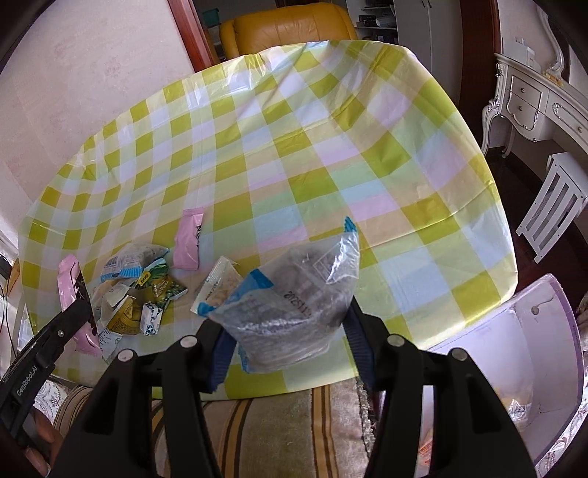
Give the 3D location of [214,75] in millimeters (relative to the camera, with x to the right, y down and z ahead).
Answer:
(-197, -415, 426)

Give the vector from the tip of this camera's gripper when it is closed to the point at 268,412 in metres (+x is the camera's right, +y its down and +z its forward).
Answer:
(-0.021, 0.101, 0.016)

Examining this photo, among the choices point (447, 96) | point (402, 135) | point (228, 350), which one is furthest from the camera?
point (402, 135)

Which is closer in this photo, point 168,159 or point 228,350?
point 228,350

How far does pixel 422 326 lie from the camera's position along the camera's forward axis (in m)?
0.17

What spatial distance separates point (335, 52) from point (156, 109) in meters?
0.46

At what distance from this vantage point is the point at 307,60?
1.294 ft

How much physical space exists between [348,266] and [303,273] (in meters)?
0.02

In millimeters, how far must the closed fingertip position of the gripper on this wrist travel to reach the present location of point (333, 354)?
78

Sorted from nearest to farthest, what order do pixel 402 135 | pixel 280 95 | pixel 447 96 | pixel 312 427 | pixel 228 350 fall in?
pixel 228 350, pixel 312 427, pixel 447 96, pixel 402 135, pixel 280 95

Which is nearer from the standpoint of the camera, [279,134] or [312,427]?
[312,427]

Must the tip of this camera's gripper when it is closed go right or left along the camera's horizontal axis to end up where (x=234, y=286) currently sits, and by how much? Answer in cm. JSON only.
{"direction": "left", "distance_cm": 5.8}

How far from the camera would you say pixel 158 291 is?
0.21 metres

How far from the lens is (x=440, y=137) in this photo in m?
0.21

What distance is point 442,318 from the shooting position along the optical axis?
163mm

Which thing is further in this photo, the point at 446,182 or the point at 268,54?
the point at 268,54

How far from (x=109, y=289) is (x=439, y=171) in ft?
1.41

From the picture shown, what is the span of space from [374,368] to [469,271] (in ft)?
0.62

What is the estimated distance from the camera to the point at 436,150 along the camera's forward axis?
221 millimetres

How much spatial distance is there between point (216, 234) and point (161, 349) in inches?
6.23

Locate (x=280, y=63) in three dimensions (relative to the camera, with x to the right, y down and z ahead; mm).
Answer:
(-30, -433, 425)

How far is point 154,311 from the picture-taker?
0.20 metres

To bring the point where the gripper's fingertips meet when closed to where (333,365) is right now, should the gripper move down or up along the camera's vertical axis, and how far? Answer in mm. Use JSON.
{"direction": "down", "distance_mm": 65}

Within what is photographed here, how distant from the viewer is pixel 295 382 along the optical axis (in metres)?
0.16

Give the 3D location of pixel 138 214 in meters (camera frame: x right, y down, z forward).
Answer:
(-0.300, -0.055, 0.364)

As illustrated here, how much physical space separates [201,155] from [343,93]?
0.988ft

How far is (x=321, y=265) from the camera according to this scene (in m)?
0.10
